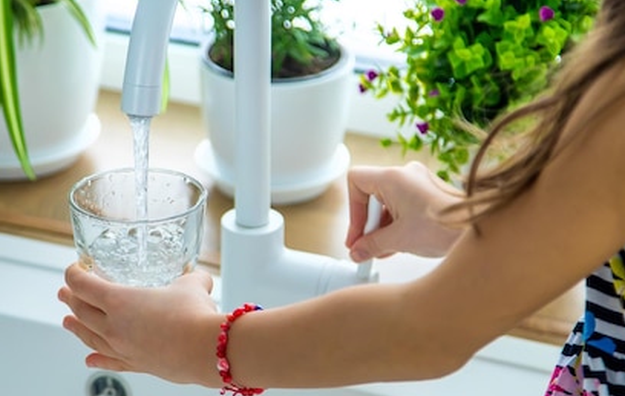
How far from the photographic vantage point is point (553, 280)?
68 cm

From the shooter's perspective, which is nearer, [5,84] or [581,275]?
[581,275]

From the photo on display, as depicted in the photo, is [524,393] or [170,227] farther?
[524,393]

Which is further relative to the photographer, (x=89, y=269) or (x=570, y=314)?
(x=570, y=314)

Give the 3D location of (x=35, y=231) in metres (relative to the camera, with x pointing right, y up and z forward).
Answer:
(-0.28, -0.03, 1.32)

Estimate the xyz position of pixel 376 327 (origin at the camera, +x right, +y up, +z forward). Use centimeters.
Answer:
(3, -7, 73)

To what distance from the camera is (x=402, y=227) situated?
987 mm

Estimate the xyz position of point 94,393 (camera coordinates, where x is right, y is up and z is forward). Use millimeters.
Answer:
(-197, -177, 1195)

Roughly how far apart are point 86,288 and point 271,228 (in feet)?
0.66

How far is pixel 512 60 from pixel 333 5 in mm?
381

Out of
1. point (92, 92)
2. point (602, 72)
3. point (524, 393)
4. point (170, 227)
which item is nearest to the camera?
point (602, 72)

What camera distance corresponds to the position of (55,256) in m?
1.28

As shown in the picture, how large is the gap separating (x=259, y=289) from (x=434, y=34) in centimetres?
29

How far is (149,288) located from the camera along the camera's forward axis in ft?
2.88

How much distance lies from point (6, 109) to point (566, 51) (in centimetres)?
53

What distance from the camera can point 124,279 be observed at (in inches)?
36.4

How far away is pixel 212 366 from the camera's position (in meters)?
0.80

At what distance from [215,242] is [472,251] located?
2.13 ft

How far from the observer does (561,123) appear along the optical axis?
0.67 meters

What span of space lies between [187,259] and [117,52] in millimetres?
709

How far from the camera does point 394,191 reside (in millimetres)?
980

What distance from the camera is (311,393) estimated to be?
113cm

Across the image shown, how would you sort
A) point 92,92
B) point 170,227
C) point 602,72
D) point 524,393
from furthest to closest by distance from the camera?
point 92,92 > point 524,393 > point 170,227 > point 602,72
